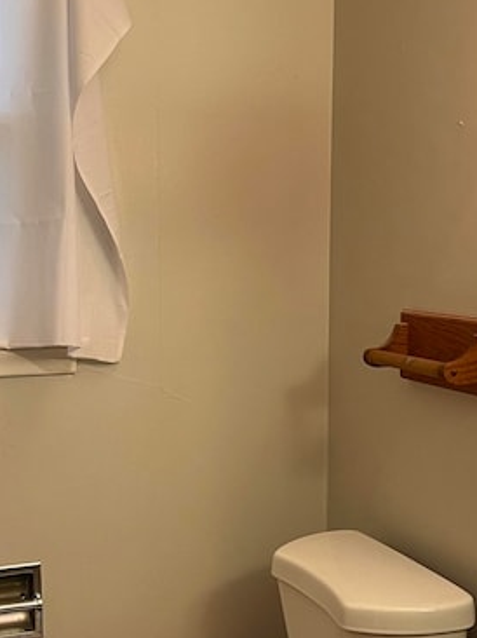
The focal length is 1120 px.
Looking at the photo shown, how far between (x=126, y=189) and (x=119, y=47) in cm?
28

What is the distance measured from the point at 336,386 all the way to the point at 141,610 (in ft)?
2.12

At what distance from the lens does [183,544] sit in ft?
7.85

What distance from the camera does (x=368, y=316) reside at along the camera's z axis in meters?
2.33

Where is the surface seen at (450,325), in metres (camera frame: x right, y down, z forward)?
(0.37, 0.01, 1.99)

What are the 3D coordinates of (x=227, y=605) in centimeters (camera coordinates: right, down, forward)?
(-2, 63, 244)

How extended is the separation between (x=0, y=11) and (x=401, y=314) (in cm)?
96

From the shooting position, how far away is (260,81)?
239cm

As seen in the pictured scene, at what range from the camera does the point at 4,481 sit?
2232 millimetres

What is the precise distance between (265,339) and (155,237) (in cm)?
33

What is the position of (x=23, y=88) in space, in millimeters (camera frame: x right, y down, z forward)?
(-414, -442, 2171)

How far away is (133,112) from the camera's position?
2281 mm

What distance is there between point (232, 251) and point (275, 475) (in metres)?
0.50

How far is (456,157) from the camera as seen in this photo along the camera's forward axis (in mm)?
2011

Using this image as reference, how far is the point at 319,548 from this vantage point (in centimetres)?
211

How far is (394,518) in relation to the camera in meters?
2.23

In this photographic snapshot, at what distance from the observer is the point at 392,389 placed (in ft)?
7.32

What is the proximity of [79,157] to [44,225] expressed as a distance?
149 millimetres
